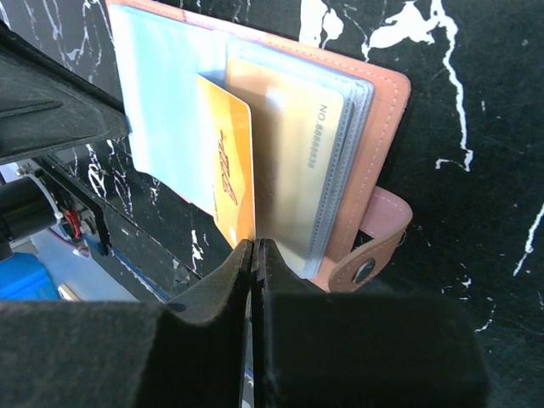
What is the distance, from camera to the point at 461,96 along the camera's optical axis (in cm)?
9.7

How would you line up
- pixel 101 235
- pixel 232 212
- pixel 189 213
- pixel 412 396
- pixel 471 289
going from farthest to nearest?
pixel 101 235 → pixel 189 213 → pixel 232 212 → pixel 471 289 → pixel 412 396

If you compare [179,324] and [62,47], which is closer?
[179,324]

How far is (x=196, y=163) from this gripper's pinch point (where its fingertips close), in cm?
5.5

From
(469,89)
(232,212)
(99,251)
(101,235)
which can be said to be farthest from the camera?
(99,251)

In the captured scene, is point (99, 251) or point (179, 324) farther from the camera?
point (99, 251)

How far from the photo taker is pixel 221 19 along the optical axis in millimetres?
138

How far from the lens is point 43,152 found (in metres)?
0.180

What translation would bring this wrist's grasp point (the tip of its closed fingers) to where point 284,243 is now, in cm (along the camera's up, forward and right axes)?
(0.0, 0.6, 1.3)

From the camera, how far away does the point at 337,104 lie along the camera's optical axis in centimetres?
11.3

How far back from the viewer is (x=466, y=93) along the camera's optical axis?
0.314ft

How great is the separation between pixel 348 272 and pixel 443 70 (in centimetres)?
6.5

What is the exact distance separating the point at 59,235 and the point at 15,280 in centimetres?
31.1

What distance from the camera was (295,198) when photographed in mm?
140

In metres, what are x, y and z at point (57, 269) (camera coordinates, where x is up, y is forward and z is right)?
(-0.119, 0.628, -0.409)

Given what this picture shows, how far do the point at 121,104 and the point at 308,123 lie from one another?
0.133 m

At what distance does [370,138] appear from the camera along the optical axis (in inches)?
4.52

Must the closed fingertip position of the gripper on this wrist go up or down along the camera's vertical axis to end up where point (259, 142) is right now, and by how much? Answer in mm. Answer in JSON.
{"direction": "up", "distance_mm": 44}

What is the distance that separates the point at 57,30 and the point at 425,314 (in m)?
0.286

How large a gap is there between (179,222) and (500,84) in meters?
0.200

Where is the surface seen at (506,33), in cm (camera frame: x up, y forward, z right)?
(4.4, 8.5, 6.0)

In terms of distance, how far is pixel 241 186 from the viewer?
0.144 m

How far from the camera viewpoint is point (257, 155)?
0.143 metres

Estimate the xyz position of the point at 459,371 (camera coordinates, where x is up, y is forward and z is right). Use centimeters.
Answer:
(-1.5, 3.0, 1.7)

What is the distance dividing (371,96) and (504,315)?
0.296 ft

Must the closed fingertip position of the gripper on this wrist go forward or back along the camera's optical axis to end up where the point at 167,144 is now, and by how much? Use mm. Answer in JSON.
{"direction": "forward", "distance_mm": 34}

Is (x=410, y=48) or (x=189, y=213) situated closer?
(x=410, y=48)
